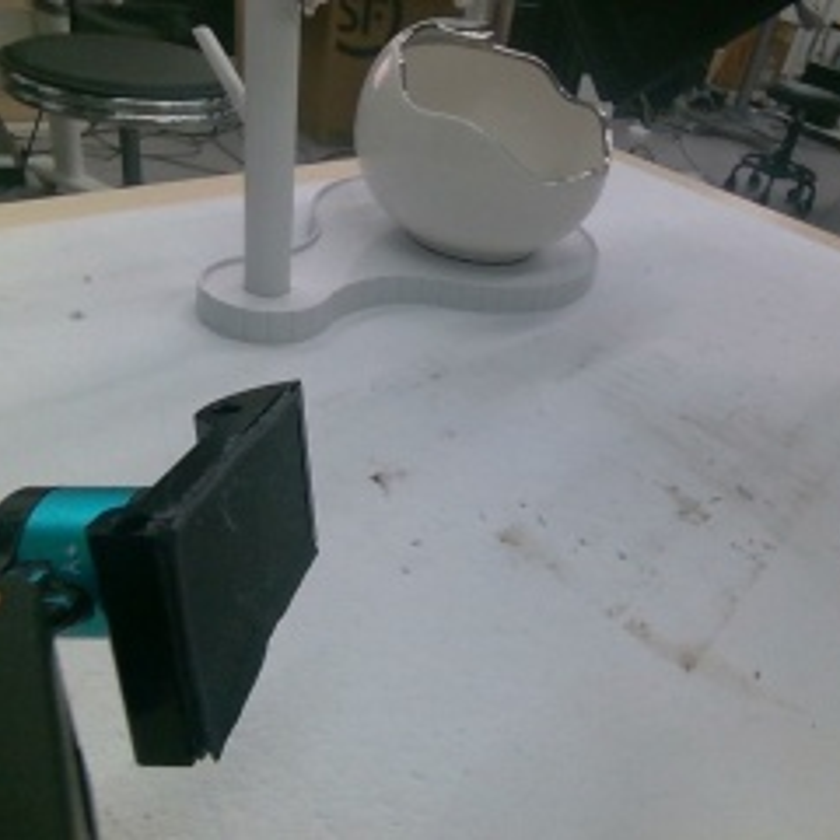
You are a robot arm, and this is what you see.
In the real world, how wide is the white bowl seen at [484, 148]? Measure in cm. Approx. 12.6 cm
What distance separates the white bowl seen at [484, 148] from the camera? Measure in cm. Approx. 34.5 cm
